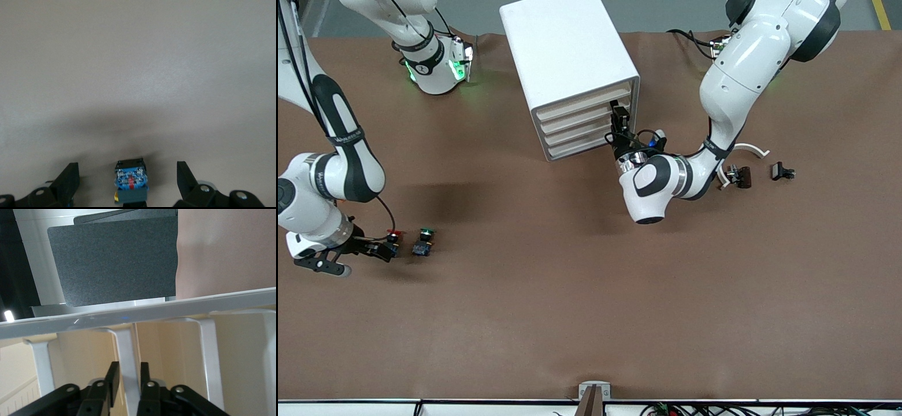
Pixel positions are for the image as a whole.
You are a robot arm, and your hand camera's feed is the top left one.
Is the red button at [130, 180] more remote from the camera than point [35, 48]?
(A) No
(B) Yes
(A)
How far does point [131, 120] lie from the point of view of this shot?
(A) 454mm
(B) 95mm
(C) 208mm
(C)
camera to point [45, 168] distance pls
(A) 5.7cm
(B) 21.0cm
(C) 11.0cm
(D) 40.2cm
(B)
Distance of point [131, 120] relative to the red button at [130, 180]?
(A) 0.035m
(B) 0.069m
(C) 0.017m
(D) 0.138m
(B)
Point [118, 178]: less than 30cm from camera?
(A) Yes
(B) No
(A)
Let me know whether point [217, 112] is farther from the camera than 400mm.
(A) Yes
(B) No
(B)
